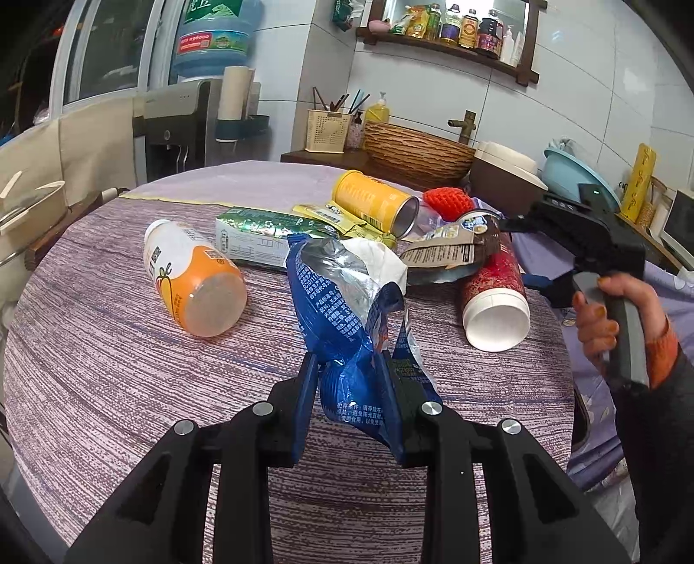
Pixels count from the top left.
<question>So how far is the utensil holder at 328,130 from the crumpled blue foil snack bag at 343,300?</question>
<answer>87.3 cm.</answer>
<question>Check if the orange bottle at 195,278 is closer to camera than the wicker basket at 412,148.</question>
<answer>Yep.</answer>
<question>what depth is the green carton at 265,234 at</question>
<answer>22.9 cm.</answer>
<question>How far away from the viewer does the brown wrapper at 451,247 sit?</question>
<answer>22.9 cm.</answer>
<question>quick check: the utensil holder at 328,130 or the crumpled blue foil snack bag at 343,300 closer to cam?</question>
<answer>The crumpled blue foil snack bag.</answer>
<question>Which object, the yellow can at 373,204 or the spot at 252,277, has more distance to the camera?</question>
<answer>The yellow can at 373,204.</answer>
